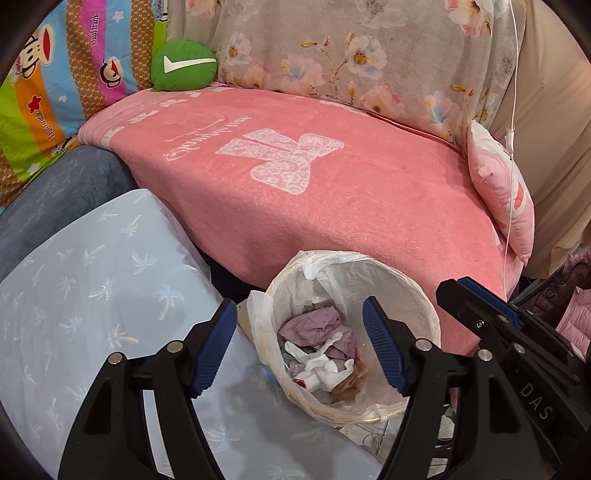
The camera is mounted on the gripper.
Distance from camera: which is greater, the bin at (417, 295) or the trash at (321, 355)?
Answer: the trash
Need depth of the bed at (332, 207) from the camera. Report lengths in meters.
Answer: 0.37 m
How far away from the viewer does pixel (293, 251) sit, in meters?
Answer: 0.38 m
